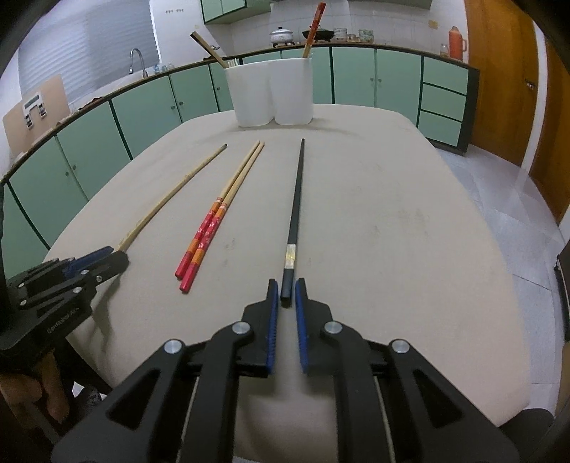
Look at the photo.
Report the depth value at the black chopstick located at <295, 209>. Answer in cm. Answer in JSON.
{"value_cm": 17.8}
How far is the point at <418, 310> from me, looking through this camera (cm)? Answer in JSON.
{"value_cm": 10.8}
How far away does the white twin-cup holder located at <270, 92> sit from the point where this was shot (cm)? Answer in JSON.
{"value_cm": 31.8}
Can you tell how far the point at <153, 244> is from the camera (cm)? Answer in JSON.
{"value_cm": 17.3}
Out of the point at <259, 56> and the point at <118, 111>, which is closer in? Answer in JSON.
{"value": "point at <118, 111>"}
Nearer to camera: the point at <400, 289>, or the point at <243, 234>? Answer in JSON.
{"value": "point at <400, 289>"}
